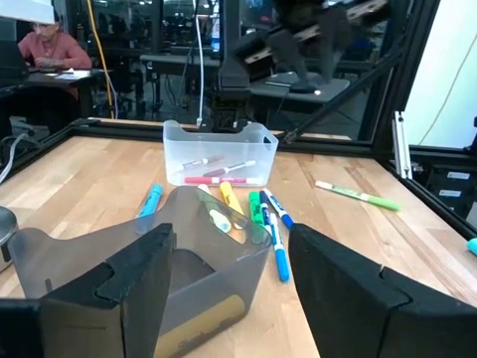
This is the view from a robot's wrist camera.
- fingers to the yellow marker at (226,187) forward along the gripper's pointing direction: 39.4cm.
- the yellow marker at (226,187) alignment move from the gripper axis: Right: 3.6cm; down: 13.2cm.
